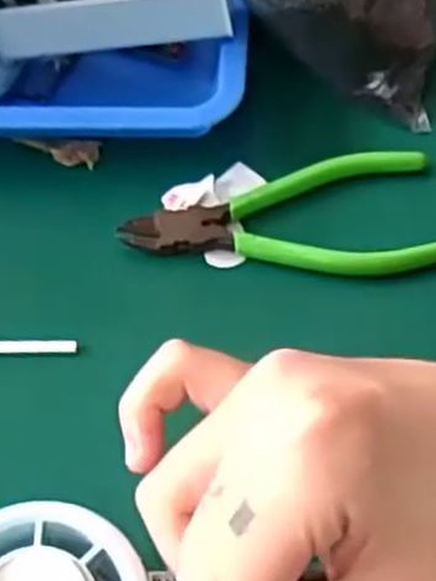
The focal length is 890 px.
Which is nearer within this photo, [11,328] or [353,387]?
[353,387]

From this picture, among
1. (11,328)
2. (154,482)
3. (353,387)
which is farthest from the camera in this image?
(11,328)

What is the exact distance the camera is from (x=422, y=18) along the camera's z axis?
1.216 ft

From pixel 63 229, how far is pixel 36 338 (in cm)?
5.5

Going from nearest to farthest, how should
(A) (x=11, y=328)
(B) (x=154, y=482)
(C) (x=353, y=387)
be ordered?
(C) (x=353, y=387)
(B) (x=154, y=482)
(A) (x=11, y=328)

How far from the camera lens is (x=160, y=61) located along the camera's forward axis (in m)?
0.398

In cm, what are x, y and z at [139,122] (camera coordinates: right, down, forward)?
(-3.1, -6.8, 35.7)

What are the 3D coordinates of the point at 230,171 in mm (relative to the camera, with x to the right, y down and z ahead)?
(6, -50, 374)

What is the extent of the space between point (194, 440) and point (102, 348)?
0.333 feet

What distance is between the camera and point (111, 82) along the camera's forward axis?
1.330 feet

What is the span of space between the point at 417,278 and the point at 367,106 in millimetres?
87

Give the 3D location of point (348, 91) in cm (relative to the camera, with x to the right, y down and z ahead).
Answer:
(5.7, -8.7, 38.5)

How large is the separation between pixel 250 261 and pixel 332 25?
102 mm

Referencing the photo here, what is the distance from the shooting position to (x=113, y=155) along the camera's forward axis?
38.1cm

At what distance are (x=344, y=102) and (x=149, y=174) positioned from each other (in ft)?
0.298

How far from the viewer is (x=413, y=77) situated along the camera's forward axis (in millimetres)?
377

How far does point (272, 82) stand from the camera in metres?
0.381

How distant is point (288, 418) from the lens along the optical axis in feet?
0.672

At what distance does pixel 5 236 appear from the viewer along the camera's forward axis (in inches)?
14.55

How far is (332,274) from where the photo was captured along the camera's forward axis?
344 mm

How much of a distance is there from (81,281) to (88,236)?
22mm

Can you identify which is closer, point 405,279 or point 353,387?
point 353,387
